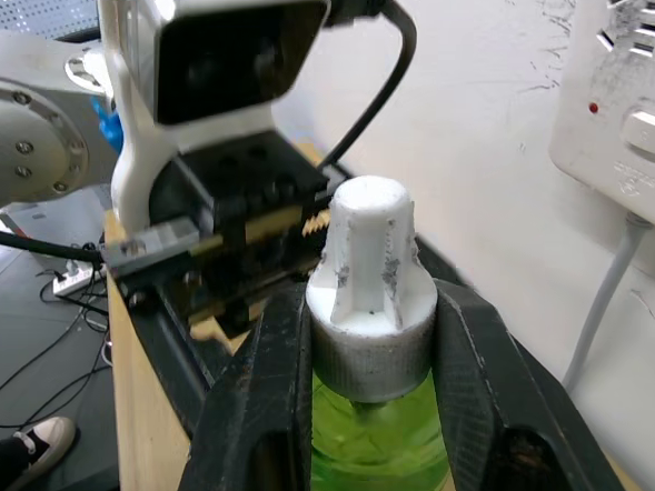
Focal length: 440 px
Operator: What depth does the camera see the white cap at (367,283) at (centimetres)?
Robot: 7.8 cm.
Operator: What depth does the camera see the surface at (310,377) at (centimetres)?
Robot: 7.3 cm.
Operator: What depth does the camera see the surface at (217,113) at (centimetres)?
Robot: 12.1 cm.
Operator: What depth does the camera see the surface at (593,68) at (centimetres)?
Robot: 18.2 cm.
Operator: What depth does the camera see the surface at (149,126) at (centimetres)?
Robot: 12.7 cm.
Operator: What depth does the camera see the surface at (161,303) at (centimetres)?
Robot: 12.5 cm.
